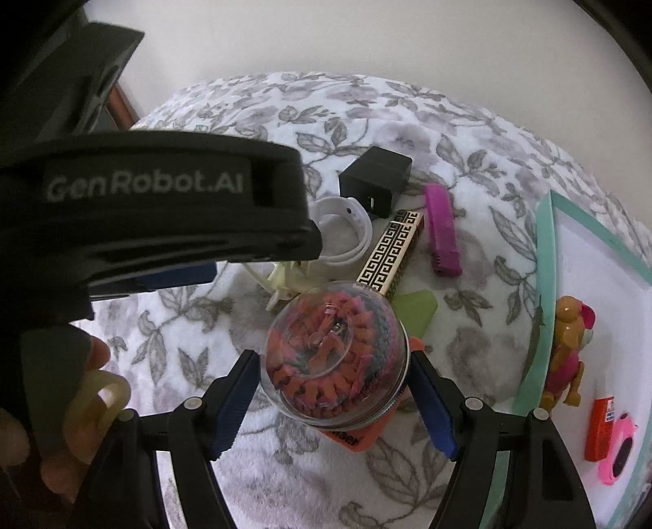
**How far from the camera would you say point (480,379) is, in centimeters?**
12.7 centimeters

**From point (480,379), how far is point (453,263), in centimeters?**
7.7 centimeters

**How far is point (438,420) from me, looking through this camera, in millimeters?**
74 millimeters

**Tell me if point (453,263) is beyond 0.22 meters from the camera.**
No

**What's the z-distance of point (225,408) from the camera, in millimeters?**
74 millimeters

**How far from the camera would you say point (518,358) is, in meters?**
0.127 meters

